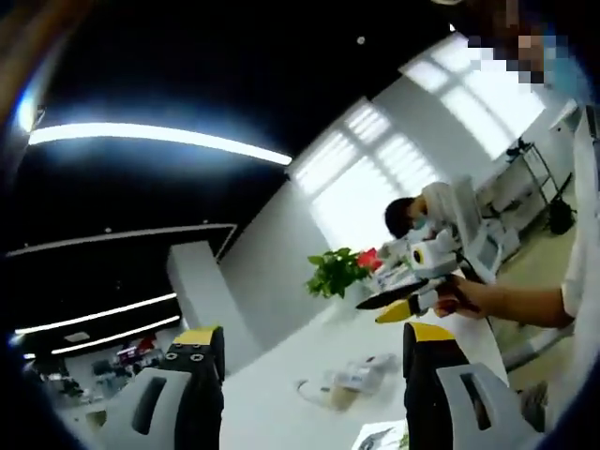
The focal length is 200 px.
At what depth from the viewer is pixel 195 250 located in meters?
2.976

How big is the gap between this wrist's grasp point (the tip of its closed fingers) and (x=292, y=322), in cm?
328.0

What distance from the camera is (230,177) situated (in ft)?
8.611

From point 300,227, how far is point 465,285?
272.8cm

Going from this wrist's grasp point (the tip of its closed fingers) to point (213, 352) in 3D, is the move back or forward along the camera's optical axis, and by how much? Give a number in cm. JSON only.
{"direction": "back", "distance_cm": 4.9}

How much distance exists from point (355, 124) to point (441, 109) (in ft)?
4.022

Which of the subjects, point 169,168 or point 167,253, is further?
point 167,253

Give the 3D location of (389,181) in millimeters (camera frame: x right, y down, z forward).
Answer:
(982, -687, 2251)

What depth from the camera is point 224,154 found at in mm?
2214

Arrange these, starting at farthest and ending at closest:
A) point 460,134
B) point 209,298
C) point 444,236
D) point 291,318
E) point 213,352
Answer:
point 291,318, point 209,298, point 460,134, point 444,236, point 213,352

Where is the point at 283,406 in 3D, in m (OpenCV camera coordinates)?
(-0.062, 0.398, 0.338)

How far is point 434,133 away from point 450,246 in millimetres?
2382

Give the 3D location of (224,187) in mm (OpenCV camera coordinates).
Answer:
(-1276, -747, 2710)

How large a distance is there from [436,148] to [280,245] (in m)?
2.626

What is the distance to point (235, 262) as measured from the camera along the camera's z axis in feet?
12.397

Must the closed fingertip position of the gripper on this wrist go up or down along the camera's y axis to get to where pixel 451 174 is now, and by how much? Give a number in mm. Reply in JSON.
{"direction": "up", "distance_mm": 767}

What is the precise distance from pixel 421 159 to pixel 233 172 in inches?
98.24

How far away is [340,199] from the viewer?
8.585 ft

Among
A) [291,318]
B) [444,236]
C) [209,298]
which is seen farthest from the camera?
[291,318]

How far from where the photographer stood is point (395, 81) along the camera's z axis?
194.3 cm

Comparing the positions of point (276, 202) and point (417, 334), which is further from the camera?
point (276, 202)

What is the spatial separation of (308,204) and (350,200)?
61.4 centimetres

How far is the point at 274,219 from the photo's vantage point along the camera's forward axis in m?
3.177

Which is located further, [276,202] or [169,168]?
[276,202]

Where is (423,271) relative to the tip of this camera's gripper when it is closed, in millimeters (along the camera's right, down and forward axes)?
(198, 9, 176)

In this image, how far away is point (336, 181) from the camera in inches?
103.95

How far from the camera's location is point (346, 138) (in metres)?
2.491
